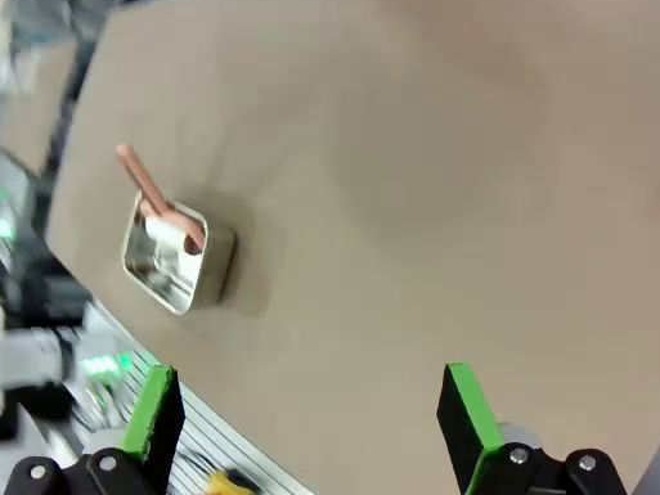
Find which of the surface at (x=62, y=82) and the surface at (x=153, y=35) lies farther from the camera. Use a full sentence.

As for the surface at (x=62, y=82) and the surface at (x=153, y=35), the farther away is the surface at (x=62, y=82).

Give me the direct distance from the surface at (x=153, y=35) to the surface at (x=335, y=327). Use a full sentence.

As the crow flies, the surface at (x=153, y=35) to the surface at (x=335, y=327) is 66.3 cm.

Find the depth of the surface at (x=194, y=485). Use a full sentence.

Along the camera's viewing axis, the surface at (x=194, y=485) is 80.7 cm out.

